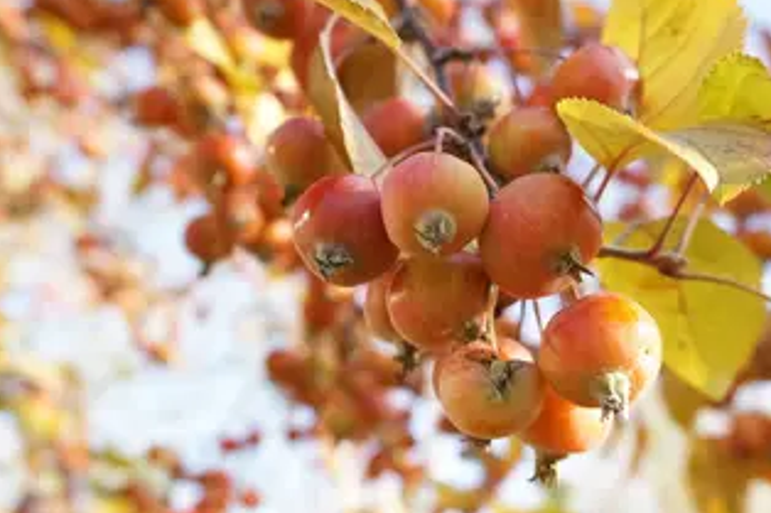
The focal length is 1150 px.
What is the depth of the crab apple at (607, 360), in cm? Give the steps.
Edges: (537, 354), (662, 354)
Actual size ~ 2.1 cm
Size in the image = 662 - 537 = 125 px
Distance = focal length * actual size / size in the image = 1150 * 2.1 / 125 = 19.3 cm
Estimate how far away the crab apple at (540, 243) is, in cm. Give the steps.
Edges: (538, 172), (538, 298)
Actual size ~ 2.1 cm
Size in the image = 298 - 172 = 126 px
Distance = focal length * actual size / size in the image = 1150 * 2.1 / 126 = 19.2 cm
